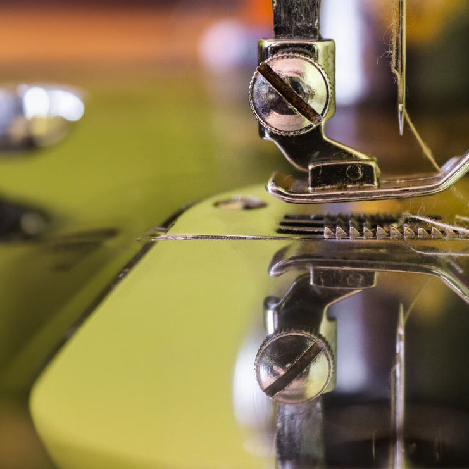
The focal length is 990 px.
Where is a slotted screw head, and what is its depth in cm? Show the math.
Pixel: (289, 94)
Endpoints: (275, 56), (304, 132)
Span in pixels = sqrt((304 - 275)^2 + (132 - 56)^2) = 81 px
True span ≈ 1.0 cm
Depth = focal length * true span / span in pixels = 990 * 1.0 / 81 = 12.2 cm
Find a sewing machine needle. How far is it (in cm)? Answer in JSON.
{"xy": [400, 23], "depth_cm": 13.2}
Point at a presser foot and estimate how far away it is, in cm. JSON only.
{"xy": [380, 185], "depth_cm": 13.1}
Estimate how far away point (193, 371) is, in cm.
10.3
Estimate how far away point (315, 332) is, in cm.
10.8
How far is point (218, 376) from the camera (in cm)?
10.2
